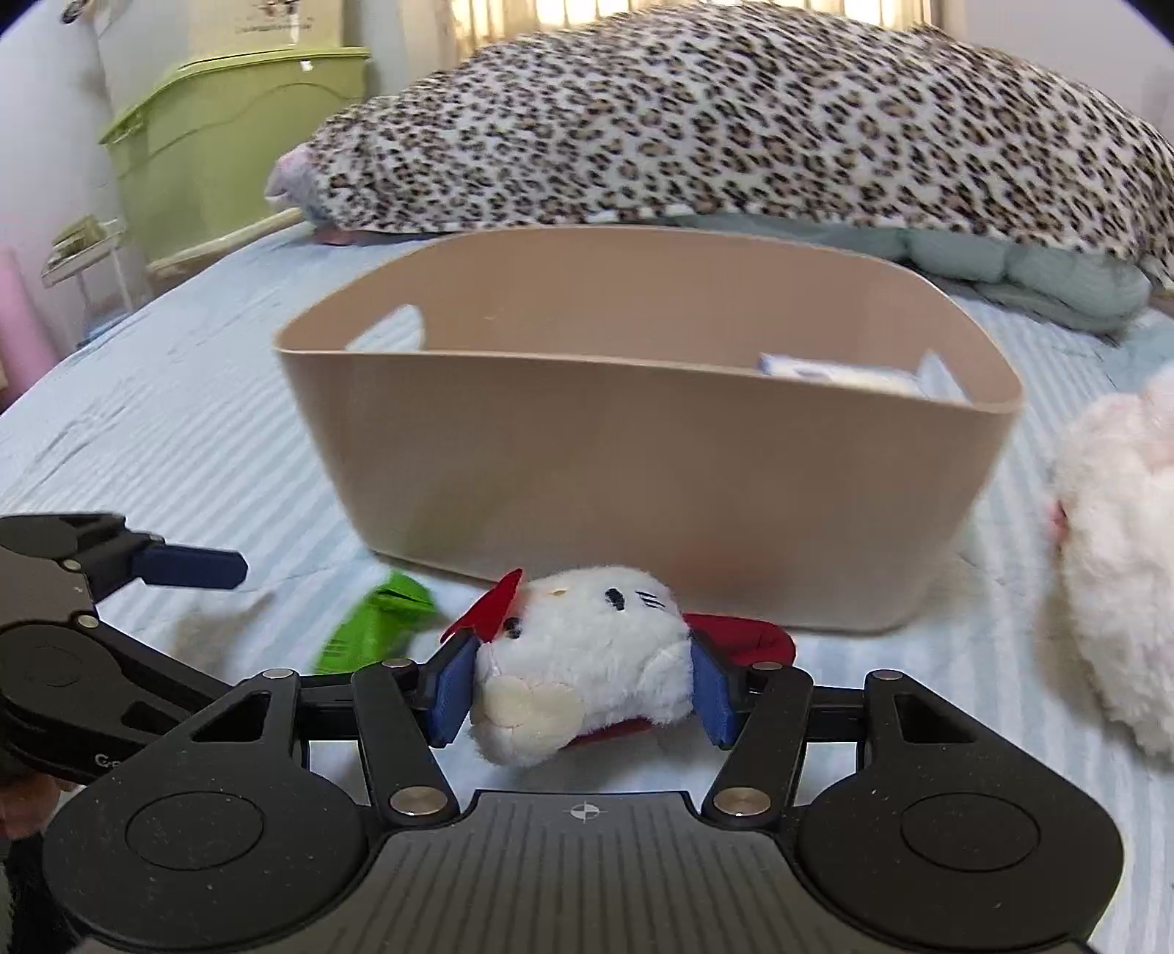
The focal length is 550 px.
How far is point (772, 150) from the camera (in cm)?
50.0
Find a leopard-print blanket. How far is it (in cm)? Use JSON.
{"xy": [703, 107], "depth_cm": 49.7}
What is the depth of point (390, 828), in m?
0.054
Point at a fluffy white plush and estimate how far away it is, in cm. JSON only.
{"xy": [588, 650], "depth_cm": 12.4}
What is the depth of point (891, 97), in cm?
40.6
